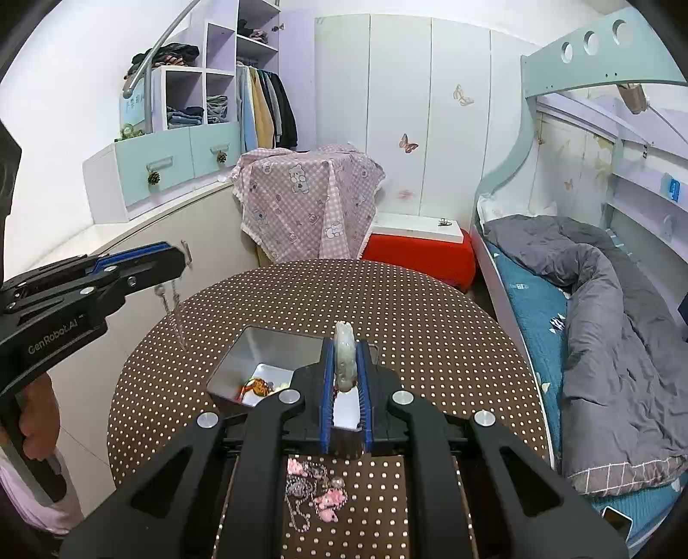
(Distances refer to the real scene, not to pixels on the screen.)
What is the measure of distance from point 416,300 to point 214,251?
93.4 cm

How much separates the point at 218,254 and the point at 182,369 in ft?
2.91

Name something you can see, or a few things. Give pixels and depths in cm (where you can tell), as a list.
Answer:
- box [241, 366]: 26.1 cm
- dotted table [430, 318]: 37.7 cm
- pale green bangle [345, 357]

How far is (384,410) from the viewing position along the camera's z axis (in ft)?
0.24

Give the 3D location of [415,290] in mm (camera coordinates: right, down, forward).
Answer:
(121, 16, 434)

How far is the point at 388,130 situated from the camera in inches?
58.23

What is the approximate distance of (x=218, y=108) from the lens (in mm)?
1011

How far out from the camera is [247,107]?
1087 millimetres

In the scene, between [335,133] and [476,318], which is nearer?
[476,318]

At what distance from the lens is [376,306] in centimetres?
40.3

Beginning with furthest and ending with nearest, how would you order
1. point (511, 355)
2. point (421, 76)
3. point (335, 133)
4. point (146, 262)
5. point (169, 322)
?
point (335, 133) → point (421, 76) → point (169, 322) → point (511, 355) → point (146, 262)

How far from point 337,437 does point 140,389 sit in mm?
269

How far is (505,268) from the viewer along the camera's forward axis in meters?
1.06

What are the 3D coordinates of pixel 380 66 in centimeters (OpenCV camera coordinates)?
(23.7, -133.6, 125.3)

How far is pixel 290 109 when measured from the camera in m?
1.38

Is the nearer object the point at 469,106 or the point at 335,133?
the point at 469,106

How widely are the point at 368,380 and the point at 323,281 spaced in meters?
0.38

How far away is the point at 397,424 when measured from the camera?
6.7cm
